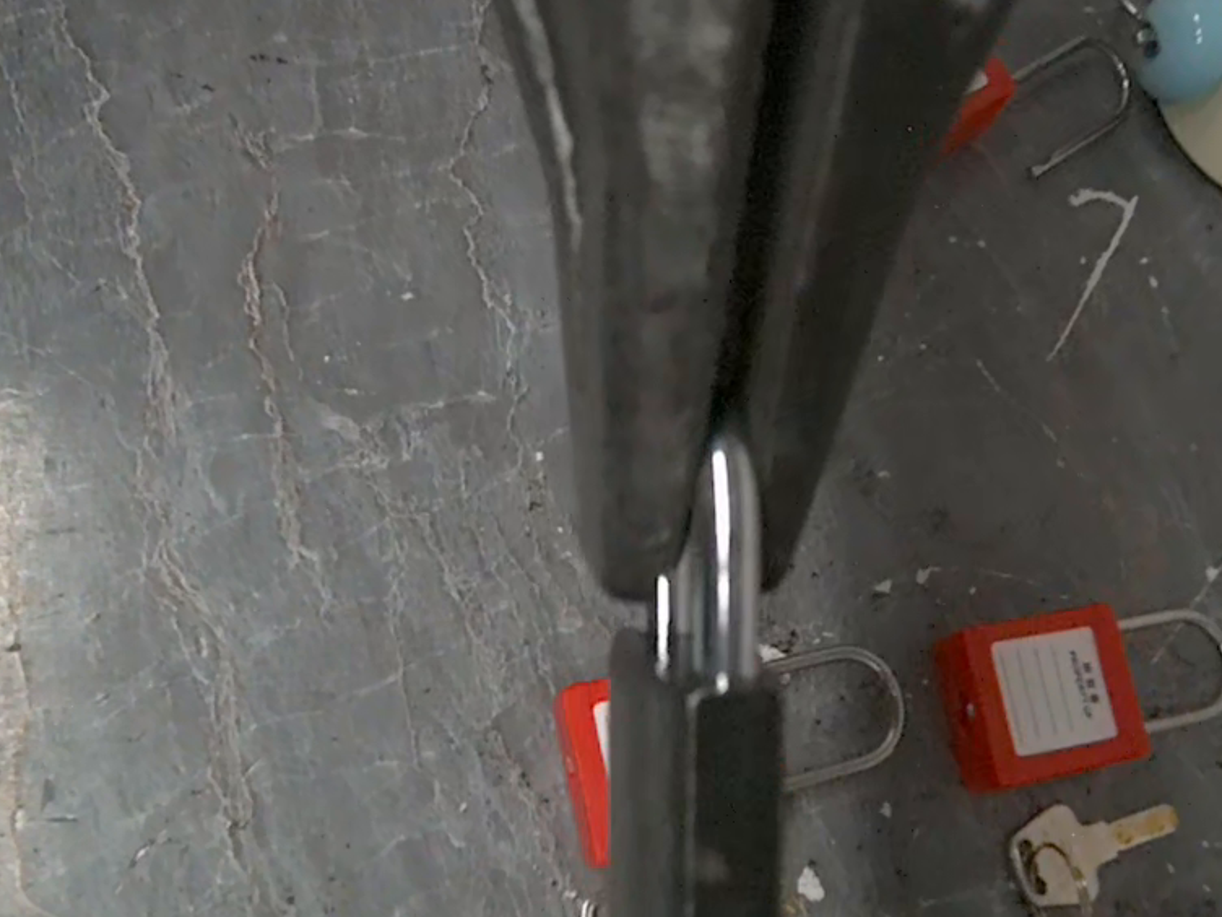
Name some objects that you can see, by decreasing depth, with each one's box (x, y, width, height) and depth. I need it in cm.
1. brass key: [1009, 805, 171, 104], 28.8 cm
2. red padlock: [557, 645, 348, 225], 25.0 cm

